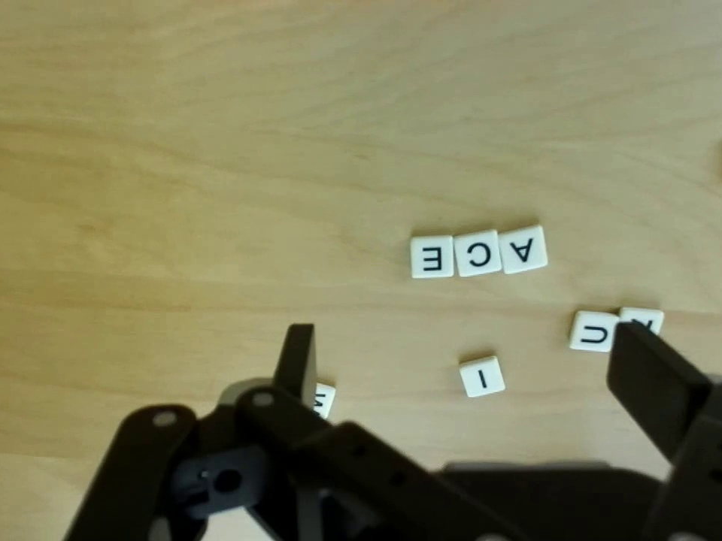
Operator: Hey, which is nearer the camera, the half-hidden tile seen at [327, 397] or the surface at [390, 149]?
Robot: the surface at [390, 149]
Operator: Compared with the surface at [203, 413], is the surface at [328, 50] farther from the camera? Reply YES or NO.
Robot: NO
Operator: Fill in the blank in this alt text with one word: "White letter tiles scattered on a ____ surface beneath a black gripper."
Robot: Wooden
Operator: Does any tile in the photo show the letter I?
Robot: Yes, one tile shows the letter I.
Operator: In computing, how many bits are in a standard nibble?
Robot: Four bits
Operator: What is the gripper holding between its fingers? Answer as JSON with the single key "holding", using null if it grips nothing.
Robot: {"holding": null}
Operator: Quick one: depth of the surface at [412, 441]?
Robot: 11.6 inches
